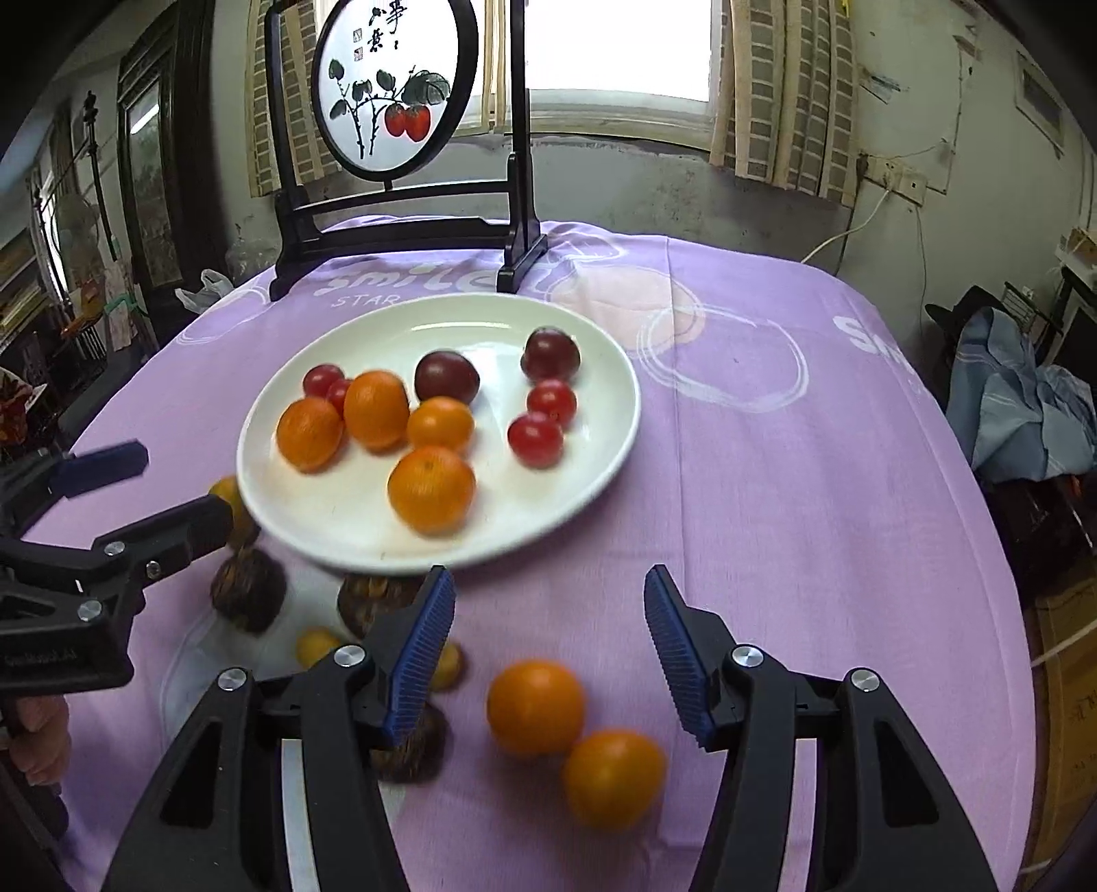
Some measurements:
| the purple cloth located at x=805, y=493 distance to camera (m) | 0.221 |
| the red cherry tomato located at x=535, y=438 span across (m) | 0.030 |
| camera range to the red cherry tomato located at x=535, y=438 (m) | 0.223 |
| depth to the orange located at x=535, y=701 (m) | 0.130 |
